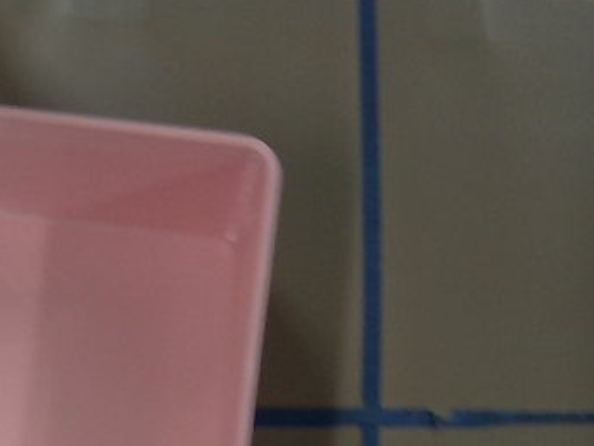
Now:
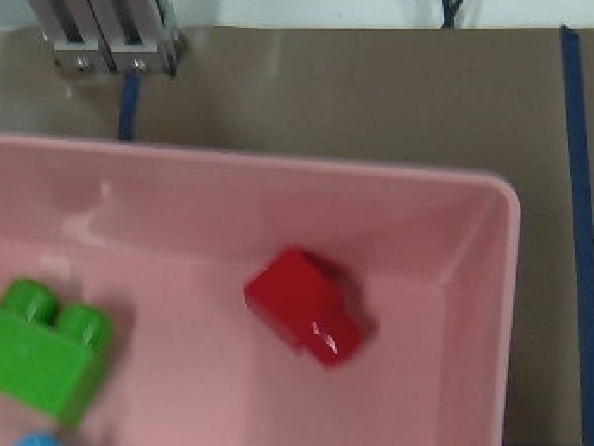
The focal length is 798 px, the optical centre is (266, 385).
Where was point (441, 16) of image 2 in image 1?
out of view
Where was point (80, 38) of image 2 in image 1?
out of view
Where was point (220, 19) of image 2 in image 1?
out of view
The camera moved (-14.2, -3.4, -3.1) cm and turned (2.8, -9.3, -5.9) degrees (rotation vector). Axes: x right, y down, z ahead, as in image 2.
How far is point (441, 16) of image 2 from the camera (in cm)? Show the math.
Same point in image 1: out of view, so can't triangulate
Depth by eye ≈ 52.2 cm
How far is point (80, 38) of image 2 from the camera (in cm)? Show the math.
Same point in image 1: out of view, so can't triangulate
Depth by eye ≈ 42.3 cm
